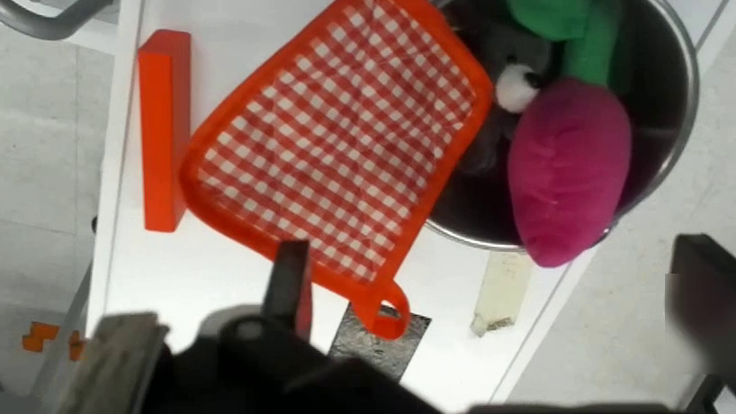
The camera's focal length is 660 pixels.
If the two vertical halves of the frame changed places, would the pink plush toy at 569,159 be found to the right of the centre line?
no
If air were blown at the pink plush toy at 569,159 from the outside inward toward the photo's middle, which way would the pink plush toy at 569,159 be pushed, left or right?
left
